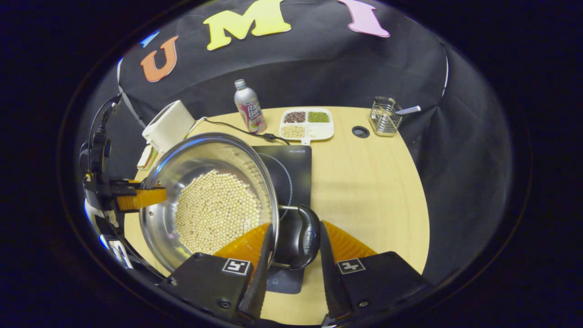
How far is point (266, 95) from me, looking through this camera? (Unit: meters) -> About 0.568m from the camera.
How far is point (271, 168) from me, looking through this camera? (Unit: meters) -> About 0.301m from the camera.
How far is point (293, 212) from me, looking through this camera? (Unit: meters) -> About 0.234m from the camera.
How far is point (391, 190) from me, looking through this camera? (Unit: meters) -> About 0.271m from the camera.
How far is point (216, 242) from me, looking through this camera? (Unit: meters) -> About 0.175m from the camera.
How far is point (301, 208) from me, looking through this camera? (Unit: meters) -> About 0.147m from the camera.
